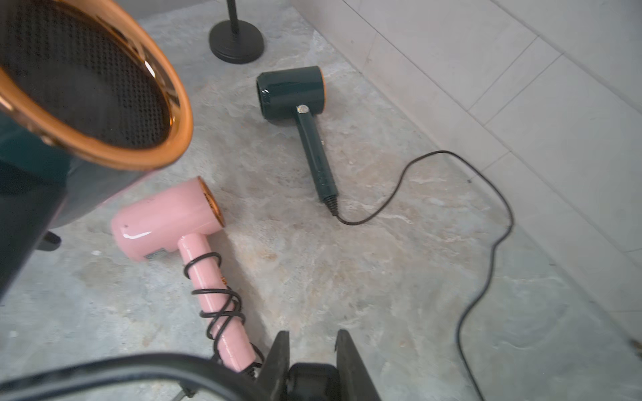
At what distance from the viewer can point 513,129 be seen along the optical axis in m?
0.373

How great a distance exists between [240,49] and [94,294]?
1.590 ft

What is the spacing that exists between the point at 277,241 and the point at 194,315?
0.143 m

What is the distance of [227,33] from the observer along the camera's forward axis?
1.623ft

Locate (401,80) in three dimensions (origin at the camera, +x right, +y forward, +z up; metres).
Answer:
(0.192, 0.477, 0.262)

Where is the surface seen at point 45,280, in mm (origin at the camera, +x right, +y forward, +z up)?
(-345, 291, -82)

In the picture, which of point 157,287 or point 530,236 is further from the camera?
point 530,236

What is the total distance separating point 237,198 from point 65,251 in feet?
0.770

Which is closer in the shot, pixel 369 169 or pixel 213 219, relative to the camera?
pixel 213 219

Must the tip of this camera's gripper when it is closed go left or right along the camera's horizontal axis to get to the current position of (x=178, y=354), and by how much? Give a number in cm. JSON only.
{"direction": "left", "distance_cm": 3.4}

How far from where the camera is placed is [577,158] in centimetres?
33.2

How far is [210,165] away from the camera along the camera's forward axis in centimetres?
38.6

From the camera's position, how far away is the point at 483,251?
0.397 meters

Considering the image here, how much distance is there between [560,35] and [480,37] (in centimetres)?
9.1

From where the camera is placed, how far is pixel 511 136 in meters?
0.380

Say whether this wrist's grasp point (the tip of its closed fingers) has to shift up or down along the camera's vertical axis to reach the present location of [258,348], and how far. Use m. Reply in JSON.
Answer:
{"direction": "down", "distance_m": 0.116}

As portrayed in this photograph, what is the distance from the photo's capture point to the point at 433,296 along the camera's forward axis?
355 millimetres

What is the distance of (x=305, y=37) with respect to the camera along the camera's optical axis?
55.2cm

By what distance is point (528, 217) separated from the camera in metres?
0.421

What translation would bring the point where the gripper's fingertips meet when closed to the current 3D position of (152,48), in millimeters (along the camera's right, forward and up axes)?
(-97, 41, 144)

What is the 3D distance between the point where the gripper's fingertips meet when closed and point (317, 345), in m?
0.242

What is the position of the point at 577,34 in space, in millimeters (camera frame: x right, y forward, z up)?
(328, 278, 205)

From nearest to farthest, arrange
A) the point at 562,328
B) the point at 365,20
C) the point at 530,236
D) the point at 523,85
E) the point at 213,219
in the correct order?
the point at 213,219
the point at 523,85
the point at 562,328
the point at 530,236
the point at 365,20

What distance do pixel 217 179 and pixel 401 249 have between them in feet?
1.070

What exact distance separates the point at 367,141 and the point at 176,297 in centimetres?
41.0

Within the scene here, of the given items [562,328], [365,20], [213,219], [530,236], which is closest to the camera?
[213,219]

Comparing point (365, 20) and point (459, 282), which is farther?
point (365, 20)
